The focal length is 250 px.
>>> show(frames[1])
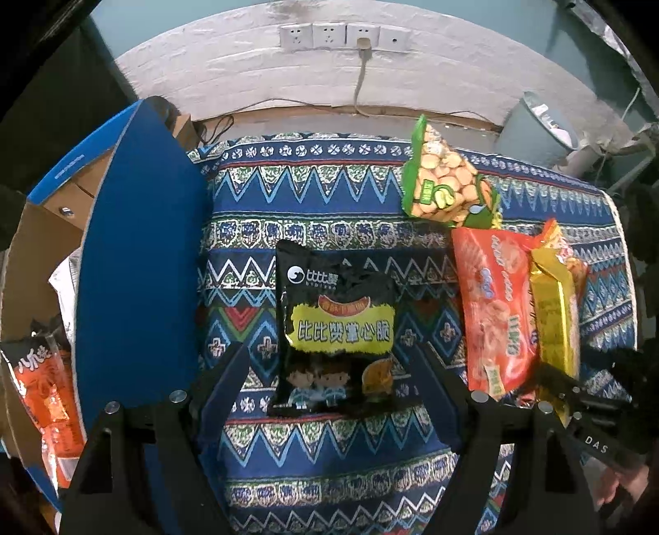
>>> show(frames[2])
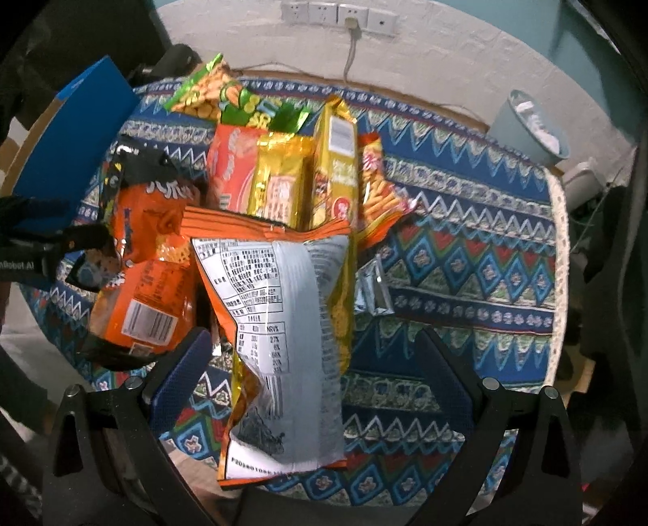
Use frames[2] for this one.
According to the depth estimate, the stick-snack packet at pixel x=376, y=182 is 18 centimeters from the camera.
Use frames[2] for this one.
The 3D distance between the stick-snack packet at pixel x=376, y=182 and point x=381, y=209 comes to 2 centimeters.
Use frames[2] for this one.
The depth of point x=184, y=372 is 8 centimeters.
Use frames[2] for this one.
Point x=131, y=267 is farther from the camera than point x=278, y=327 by 4 centimeters.
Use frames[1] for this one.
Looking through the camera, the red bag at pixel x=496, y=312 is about 16 centimeters away.
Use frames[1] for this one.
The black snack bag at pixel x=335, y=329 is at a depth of 15 centimeters.
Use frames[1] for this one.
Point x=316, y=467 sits 15 centimeters from the camera.
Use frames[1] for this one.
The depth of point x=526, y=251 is 16 centimeters.
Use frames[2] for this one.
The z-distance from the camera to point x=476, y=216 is 21 centimeters.
